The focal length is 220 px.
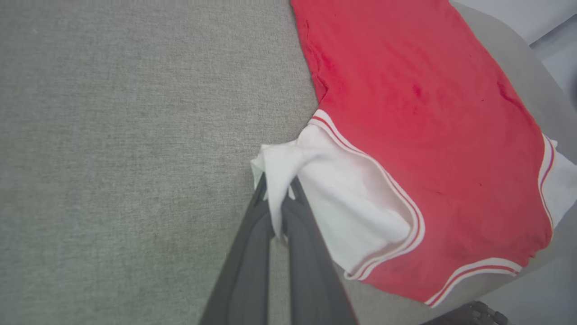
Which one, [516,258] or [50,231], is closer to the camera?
[50,231]

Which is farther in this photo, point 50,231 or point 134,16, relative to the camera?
point 134,16

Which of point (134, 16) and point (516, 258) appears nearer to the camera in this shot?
point (134, 16)

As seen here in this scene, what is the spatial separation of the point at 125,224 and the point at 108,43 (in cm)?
13.8

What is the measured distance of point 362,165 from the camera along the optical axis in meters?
0.178

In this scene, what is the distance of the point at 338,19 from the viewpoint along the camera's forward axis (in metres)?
0.250

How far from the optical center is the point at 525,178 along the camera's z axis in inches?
10.08

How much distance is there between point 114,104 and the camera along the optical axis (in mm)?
147

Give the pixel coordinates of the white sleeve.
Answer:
(343,198)

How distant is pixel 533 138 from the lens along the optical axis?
0.949 feet

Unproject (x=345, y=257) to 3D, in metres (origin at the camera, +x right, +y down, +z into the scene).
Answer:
(0.040, 0.074, 0.154)

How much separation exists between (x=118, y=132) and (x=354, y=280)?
0.197 metres

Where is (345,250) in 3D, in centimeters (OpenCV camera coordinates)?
(4.1, 6.8, 15.4)

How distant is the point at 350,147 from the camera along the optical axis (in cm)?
18.5

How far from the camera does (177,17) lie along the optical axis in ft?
0.621

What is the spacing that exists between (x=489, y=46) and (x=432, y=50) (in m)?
0.189

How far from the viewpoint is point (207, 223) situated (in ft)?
0.464

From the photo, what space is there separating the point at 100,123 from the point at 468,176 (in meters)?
0.333
